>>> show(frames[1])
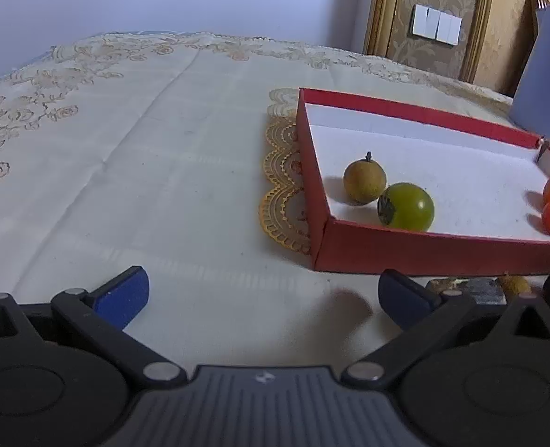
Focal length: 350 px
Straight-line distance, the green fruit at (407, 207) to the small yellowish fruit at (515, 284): 76 mm.
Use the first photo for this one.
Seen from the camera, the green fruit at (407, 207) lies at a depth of 183 mm.
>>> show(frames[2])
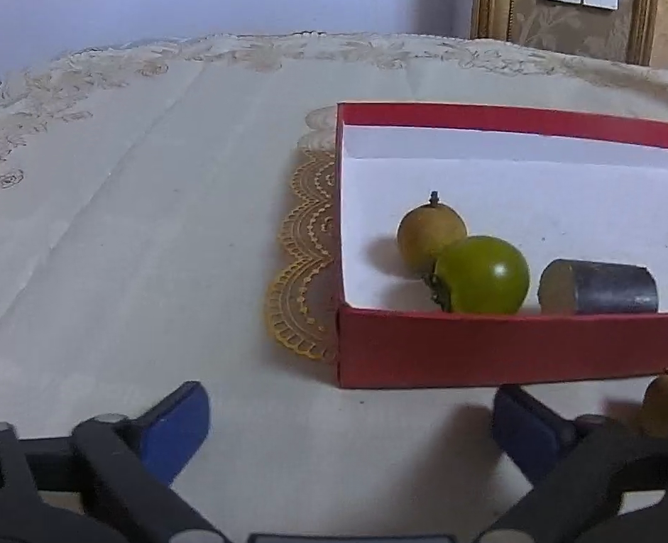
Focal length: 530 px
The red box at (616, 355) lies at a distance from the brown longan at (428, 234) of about 87 mm.
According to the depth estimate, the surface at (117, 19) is 835 mm from the camera.
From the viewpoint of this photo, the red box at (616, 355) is 159 mm away.
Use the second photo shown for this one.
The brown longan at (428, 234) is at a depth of 207 mm.
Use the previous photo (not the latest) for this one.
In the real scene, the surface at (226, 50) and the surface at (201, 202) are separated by 403 mm, point to point.
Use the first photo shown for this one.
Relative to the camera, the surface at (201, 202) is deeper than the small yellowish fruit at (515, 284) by 59 mm.
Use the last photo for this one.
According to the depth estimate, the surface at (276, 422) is 161 mm from the camera.
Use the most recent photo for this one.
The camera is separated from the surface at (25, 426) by 153 mm.
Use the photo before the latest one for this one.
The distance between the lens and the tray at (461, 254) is 168 mm.
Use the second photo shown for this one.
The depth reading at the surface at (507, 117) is 304 mm.
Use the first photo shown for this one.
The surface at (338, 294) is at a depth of 169 mm.
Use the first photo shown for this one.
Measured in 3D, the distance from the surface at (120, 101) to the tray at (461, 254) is 334 mm.
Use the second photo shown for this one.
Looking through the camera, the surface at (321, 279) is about 223 mm away.
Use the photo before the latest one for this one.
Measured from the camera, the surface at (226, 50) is 512 mm away.
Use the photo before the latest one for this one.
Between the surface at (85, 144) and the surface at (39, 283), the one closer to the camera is the surface at (39, 283).
